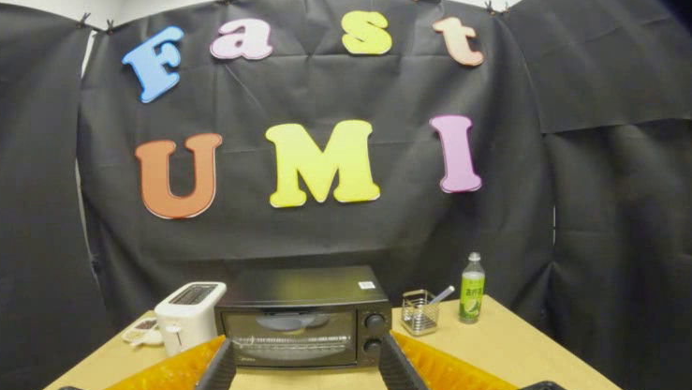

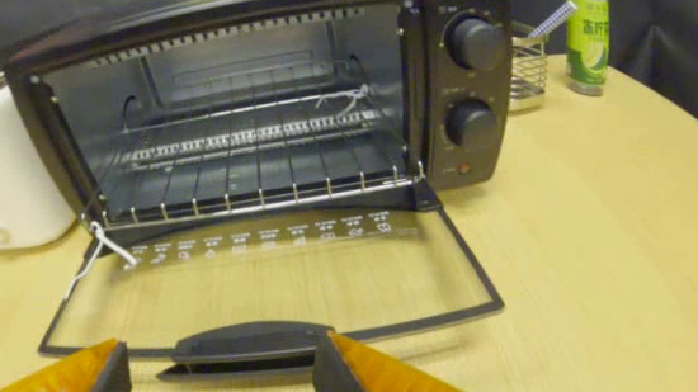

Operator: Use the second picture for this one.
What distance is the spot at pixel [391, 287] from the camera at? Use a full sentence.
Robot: Along the camera's viewing axis, the spot at pixel [391, 287] is 25.9 cm out.
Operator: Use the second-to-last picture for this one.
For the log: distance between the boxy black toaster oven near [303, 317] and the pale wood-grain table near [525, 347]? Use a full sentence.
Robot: distance from the boxy black toaster oven near [303, 317] to the pale wood-grain table near [525, 347] is roughly 48.7 cm
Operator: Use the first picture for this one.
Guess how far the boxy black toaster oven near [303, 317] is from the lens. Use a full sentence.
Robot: The distance from the camera to the boxy black toaster oven near [303, 317] is 47.3 cm.
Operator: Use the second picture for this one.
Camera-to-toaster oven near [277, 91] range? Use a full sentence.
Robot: Measured from the camera, the toaster oven near [277, 91] is 39.5 cm away.
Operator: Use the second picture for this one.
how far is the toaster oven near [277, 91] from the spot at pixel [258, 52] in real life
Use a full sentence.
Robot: The spot at pixel [258, 52] and the toaster oven near [277, 91] sit about 5.1 cm from each other.
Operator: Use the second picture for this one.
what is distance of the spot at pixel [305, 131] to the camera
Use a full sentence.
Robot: The range from the camera to the spot at pixel [305, 131] is 34.4 cm.
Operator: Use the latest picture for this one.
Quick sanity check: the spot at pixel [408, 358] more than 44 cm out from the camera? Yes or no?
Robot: no
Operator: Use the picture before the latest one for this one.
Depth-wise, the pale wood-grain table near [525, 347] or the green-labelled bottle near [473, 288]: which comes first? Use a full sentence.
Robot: The nearer to the camera, of the pale wood-grain table near [525, 347] and the green-labelled bottle near [473, 288], is the pale wood-grain table.
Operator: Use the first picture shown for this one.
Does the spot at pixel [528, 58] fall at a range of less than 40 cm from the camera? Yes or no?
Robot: no
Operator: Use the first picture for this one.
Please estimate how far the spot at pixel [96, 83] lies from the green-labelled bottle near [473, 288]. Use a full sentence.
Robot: In the real scene, the spot at pixel [96, 83] and the green-labelled bottle near [473, 288] are separated by 153.0 cm, point to point.
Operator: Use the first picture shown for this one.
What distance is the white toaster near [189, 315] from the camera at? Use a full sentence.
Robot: The camera sees the white toaster near [189, 315] at a depth of 48.5 cm.
